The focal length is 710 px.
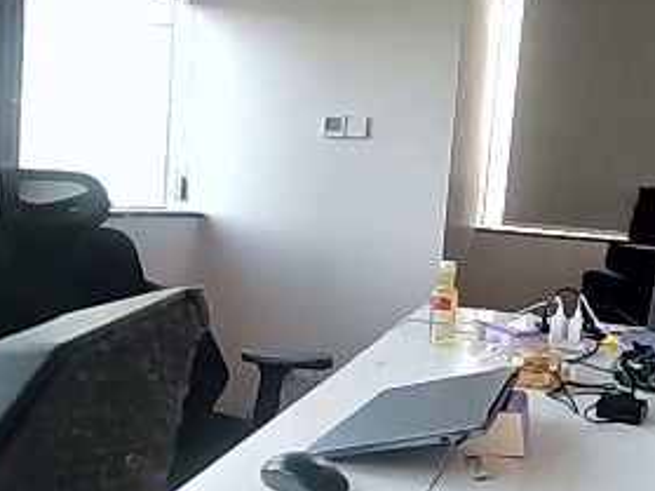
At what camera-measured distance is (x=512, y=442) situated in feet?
2.979

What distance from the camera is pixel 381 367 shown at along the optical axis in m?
1.328

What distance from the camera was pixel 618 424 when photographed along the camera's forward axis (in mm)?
1073

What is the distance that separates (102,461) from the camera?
7.4 cm

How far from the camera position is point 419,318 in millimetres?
1830

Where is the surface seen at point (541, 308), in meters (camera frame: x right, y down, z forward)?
(0.510, 0.152, 1.644)

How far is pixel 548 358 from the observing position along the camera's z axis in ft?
4.275

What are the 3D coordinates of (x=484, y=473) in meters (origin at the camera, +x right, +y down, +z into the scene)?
(0.194, 0.281, 0.853)

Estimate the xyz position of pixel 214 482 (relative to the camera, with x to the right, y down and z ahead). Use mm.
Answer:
(-121, 260, 797)

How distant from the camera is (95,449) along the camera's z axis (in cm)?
7.3

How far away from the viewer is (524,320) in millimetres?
1522

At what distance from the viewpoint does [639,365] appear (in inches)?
49.73
